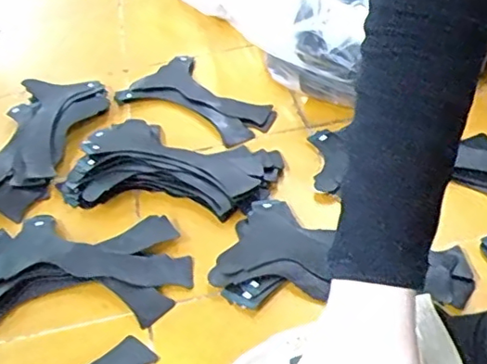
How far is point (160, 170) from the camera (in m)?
0.628
